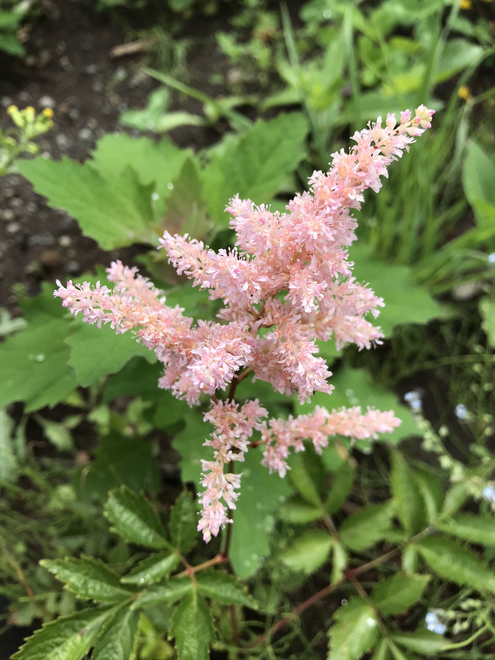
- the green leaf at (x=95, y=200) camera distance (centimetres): 21.4
